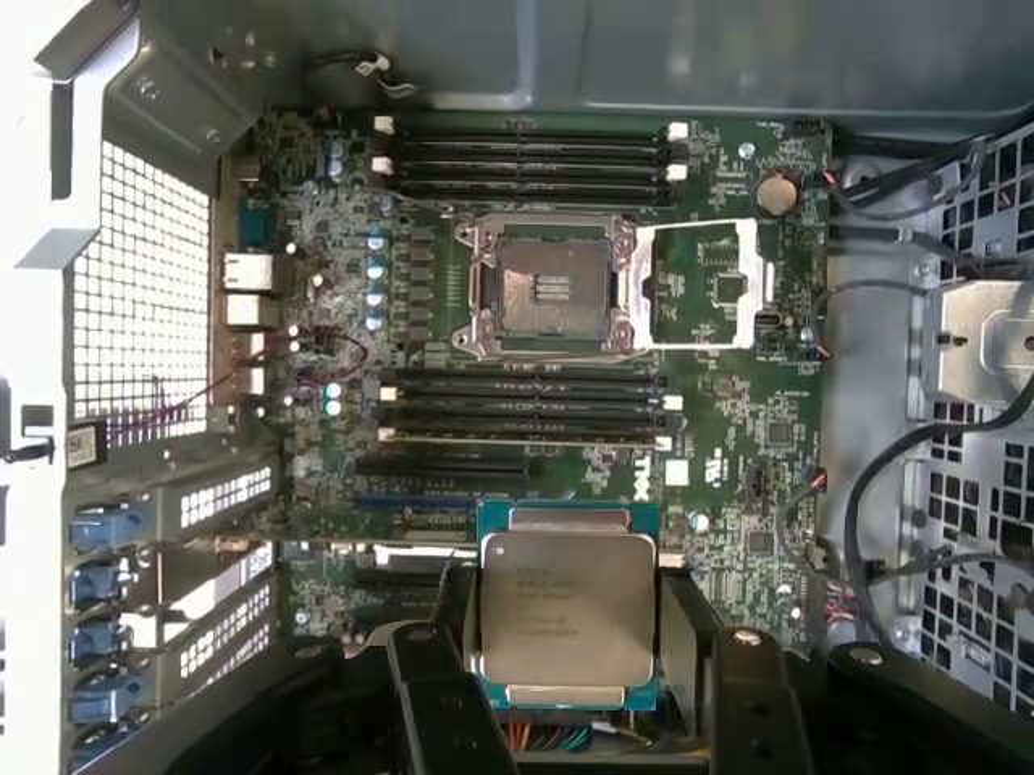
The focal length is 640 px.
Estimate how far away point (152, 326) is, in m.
0.257
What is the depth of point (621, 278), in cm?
32.6
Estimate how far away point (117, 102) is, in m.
0.217
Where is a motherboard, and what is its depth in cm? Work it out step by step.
Pixel: (551, 307)
Edges: (272, 376), (818, 381)
Apparent size = √((818 − 272)² + (381 − 376)²) = 546 px
Actual size ≈ 28.7 cm
Depth = focal length × actual size / apparent size = 640 × 28.7 / 546 = 33.6 cm
